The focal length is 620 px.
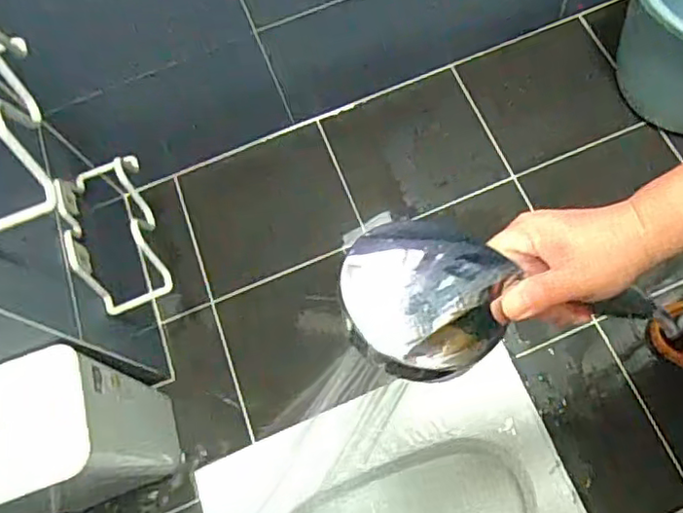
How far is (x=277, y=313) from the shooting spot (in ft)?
4.74

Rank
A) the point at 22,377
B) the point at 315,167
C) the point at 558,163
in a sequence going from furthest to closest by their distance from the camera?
the point at 315,167, the point at 558,163, the point at 22,377

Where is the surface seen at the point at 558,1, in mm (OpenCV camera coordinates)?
(436, -513, 1172)

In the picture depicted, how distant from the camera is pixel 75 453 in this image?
0.76 meters

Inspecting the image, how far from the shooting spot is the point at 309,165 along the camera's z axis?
1.29 m

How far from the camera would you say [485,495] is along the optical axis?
1078mm

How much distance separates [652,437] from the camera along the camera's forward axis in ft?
3.18

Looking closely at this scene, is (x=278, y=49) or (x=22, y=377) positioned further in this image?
(x=278, y=49)

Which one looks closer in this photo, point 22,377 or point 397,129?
point 22,377

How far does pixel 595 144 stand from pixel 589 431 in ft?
1.68

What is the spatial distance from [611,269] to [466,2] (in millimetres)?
890

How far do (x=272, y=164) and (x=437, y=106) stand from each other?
35.1 centimetres

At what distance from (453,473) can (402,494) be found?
93 millimetres

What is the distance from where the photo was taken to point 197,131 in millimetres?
1167

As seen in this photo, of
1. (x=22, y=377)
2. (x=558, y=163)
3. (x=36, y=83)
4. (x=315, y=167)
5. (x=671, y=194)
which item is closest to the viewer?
(x=671, y=194)

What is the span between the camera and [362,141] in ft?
3.94

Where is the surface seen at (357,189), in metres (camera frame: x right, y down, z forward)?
(0.032, -0.131, 1.171)

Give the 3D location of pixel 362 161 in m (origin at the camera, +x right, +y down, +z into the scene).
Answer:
(0.042, -0.188, 1.193)

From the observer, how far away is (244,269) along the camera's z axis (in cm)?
130.0

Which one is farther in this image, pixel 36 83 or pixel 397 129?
pixel 397 129

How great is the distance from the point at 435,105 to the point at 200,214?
509 millimetres

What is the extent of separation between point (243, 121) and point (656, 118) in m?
0.77

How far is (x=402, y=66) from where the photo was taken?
1199mm
